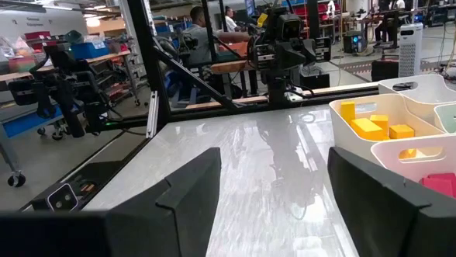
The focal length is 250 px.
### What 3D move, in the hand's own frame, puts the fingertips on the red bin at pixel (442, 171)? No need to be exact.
0.24 m to the right; 0.12 m down; 0.18 m forward.

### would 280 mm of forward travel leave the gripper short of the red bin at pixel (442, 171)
No.

